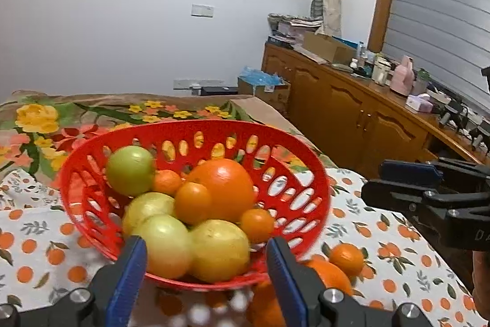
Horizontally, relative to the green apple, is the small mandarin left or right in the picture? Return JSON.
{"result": "right"}
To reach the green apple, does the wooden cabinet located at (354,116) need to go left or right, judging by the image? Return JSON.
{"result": "left"}
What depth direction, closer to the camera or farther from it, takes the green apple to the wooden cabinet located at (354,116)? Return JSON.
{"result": "farther"}
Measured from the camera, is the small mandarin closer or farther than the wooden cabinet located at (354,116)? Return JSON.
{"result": "closer"}
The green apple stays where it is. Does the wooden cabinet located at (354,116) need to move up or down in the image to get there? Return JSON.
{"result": "down"}
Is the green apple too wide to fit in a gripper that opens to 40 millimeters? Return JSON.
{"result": true}
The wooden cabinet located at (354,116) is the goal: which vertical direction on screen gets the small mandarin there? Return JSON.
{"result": "up"}
